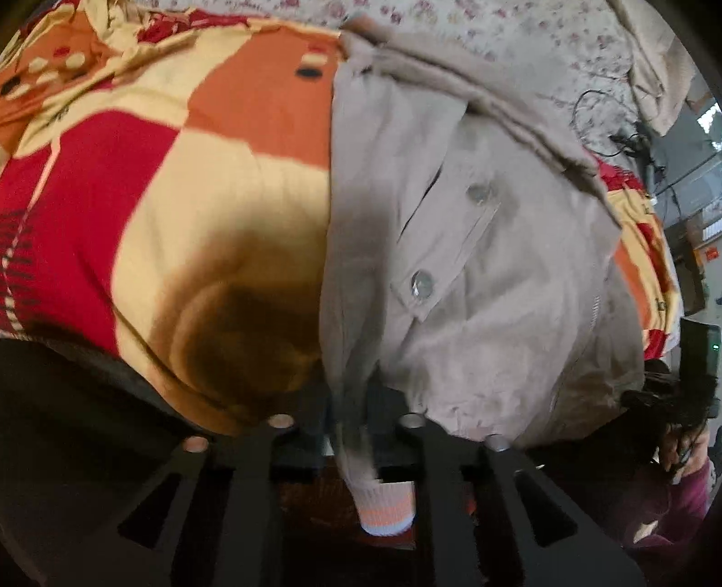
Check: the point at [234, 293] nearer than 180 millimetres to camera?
Yes.

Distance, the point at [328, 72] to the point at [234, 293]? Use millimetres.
227 millimetres

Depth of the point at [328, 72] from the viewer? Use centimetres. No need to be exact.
I'd say 20 centimetres.

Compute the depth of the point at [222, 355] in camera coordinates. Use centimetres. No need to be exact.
12 centimetres, roughly.

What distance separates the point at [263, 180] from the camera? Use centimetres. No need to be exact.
It's about 14 centimetres away.

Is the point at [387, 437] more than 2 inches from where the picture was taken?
Yes.

